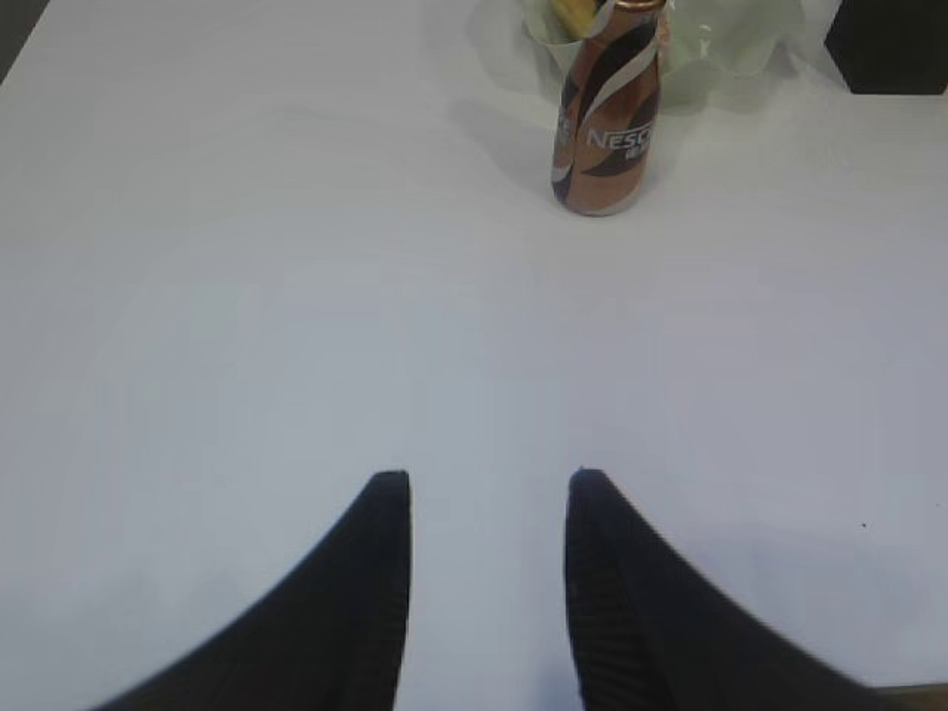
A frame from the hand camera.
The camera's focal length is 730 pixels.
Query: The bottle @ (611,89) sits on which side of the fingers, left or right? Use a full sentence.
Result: Horizontally, the bottle @ (611,89) is offset from the gripper to the right.
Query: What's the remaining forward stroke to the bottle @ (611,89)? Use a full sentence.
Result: For the fingertips to be even with the bottle @ (611,89), the arm must advance 33.7 cm.
